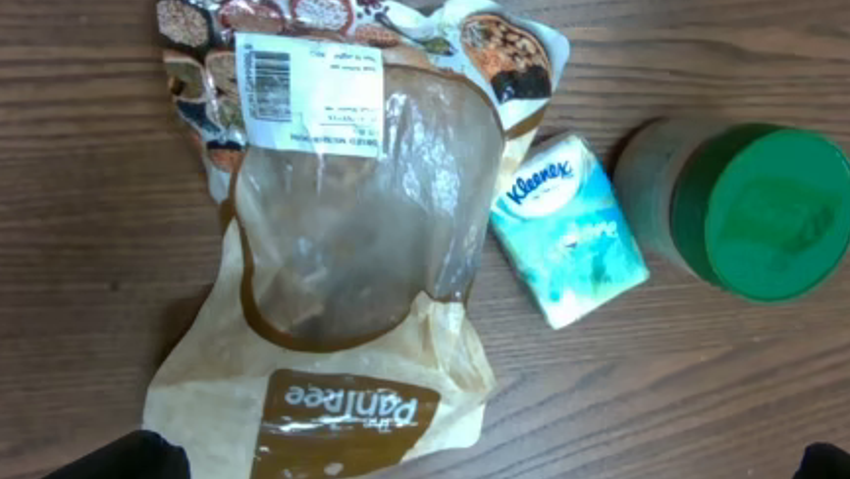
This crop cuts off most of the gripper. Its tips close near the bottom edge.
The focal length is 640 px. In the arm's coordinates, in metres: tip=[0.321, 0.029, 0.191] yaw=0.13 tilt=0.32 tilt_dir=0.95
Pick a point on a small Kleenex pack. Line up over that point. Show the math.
Small Kleenex pack: at (556, 216)
Going straight down, the gripper lands at: (390, 241)
Error right in the picture: about 0.071 m
Error up in the picture: about 0.006 m
Picture right, in the arm's axes = (cos(yaw), sin(yaw)) = (cos(0.13), sin(0.13)) = (0.992, 0.130)
Picture up, in the arm's axes = (-sin(yaw), cos(yaw)) = (-0.130, 0.992)
Move = error right * picture right + error up * picture up = 0.071 * (0.992, 0.130) + 0.006 * (-0.130, 0.992) = (0.070, 0.015) m
Goal = tip + move = (0.321, 0.029) + (0.070, 0.015) = (0.391, 0.044) m
Distance to move = sqrt(0.070^2 + 0.015^2) = 0.072 m
Lined up before the move (within 0.02 m)? 0.072 >= 0.02, so no
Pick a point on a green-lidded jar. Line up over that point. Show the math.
Green-lidded jar: at (741, 201)
Going straight down, the gripper lands at: (390, 241)
Error right in the picture: about 0.123 m
Error up in the picture: about 0.019 m
Picture right, in the arm's axes = (cos(yaw), sin(yaw)) = (cos(0.13), sin(0.13)) = (0.992, 0.130)
Picture up, in the arm's axes = (-sin(yaw), cos(yaw)) = (-0.130, 0.992)
Move = error right * picture right + error up * picture up = 0.123 * (0.992, 0.130) + 0.019 * (-0.130, 0.992) = (0.120, 0.035) m
Goal = tip + move = (0.321, 0.029) + (0.120, 0.035) = (0.441, 0.064) m
Distance to move = sqrt(0.120^2 + 0.035^2) = 0.125 m
Lined up before the move (within 0.02 m)? 0.125 >= 0.02, so no
